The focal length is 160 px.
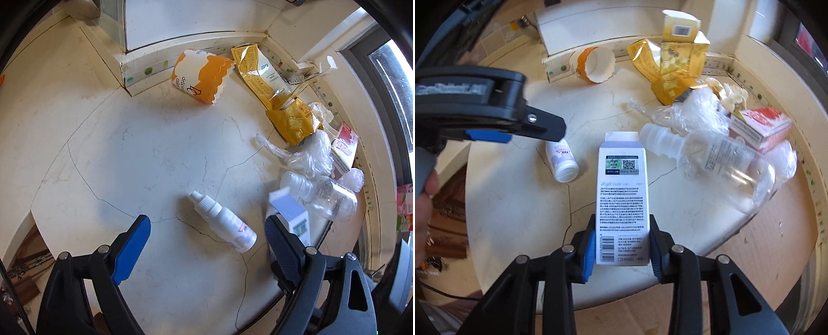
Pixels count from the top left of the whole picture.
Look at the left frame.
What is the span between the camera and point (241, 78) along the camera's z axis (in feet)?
0.66

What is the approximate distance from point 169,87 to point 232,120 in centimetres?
8.6

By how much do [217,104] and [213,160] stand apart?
0.07 meters

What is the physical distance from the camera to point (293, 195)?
162 mm

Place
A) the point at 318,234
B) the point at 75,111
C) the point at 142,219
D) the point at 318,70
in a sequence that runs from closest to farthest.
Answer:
the point at 142,219
the point at 75,111
the point at 318,234
the point at 318,70

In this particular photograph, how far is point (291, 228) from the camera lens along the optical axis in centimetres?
13.1

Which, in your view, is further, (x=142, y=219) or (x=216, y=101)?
(x=216, y=101)

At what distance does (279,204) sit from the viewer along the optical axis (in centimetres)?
14.6

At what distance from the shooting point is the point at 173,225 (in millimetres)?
141

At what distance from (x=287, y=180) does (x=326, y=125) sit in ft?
0.45

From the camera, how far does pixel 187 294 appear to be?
0.13 metres

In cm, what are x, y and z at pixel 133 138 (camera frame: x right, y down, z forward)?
(-7.2, -3.6, 14.5)

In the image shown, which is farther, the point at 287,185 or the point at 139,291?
the point at 287,185

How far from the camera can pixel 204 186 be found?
15.6cm

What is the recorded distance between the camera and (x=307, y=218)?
0.14 meters

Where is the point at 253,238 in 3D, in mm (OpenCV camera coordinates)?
(43, 58, 131)

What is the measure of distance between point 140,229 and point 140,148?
0.267 feet
